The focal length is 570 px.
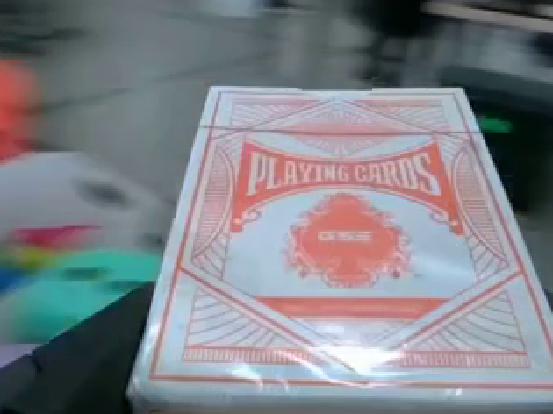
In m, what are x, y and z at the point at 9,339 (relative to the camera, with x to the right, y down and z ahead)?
(-0.168, 0.084, 0.364)

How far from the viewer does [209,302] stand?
0.302 feet

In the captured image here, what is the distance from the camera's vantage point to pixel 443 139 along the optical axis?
0.13 meters

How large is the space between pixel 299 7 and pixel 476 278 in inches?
194.71

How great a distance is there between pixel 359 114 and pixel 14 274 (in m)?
0.37

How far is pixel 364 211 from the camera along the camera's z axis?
10.9cm

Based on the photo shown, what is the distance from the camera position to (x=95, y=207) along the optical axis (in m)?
0.50

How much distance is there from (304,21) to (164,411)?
488.2 centimetres

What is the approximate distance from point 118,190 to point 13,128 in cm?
10.7

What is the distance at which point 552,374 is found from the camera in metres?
0.08

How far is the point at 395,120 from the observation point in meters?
0.13

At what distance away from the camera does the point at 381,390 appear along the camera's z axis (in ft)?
0.26

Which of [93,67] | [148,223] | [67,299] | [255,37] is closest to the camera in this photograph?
[67,299]

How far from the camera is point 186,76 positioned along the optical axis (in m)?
3.87

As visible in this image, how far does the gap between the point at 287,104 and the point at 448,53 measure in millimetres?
3315

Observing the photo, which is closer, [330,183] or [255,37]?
[330,183]

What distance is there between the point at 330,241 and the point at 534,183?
285.0cm

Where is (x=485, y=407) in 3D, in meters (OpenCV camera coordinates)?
(0.029, 0.028, 0.079)

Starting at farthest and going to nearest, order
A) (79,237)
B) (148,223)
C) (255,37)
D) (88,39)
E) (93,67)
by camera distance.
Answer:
(255,37) > (88,39) > (93,67) > (79,237) > (148,223)

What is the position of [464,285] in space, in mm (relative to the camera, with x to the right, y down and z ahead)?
(31, 13, 94)

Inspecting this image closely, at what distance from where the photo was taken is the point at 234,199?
0.370 feet

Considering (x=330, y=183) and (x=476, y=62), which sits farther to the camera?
(x=476, y=62)

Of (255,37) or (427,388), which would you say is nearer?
(427,388)
